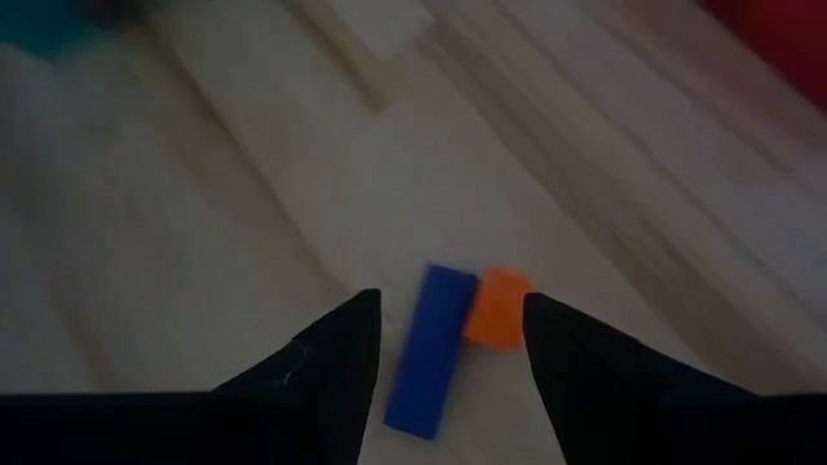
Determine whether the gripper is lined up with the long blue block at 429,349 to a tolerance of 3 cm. No.
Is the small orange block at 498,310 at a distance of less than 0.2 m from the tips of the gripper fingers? Yes.
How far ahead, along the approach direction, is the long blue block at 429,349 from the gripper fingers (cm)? 6.2
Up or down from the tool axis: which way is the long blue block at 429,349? down
